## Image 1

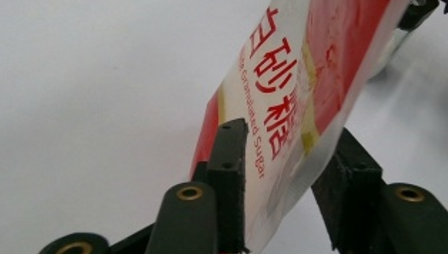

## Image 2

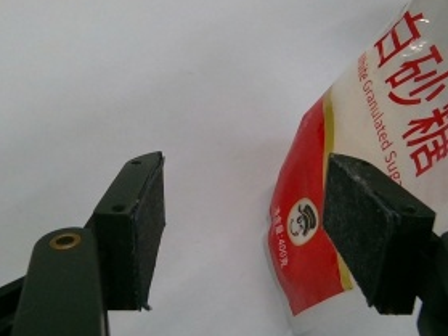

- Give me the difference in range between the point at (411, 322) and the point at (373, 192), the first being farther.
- 109mm
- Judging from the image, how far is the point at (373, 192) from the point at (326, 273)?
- 68mm
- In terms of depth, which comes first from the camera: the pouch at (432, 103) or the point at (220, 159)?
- the pouch at (432, 103)
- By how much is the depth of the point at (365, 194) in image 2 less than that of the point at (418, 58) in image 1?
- 288mm
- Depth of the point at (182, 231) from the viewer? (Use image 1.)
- 61mm
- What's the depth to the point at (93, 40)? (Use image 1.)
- 261mm
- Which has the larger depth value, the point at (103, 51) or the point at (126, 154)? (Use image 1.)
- the point at (103, 51)
